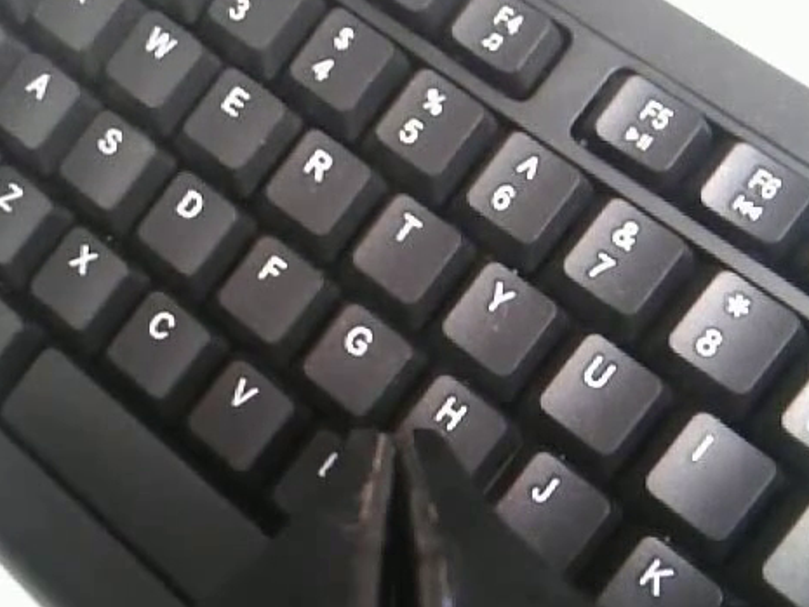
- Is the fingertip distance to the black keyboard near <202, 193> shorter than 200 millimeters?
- yes
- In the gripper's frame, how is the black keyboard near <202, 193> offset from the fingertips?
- left 32 millimeters, then up 39 millimeters, then forward 44 millimeters
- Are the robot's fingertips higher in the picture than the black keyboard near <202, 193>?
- no
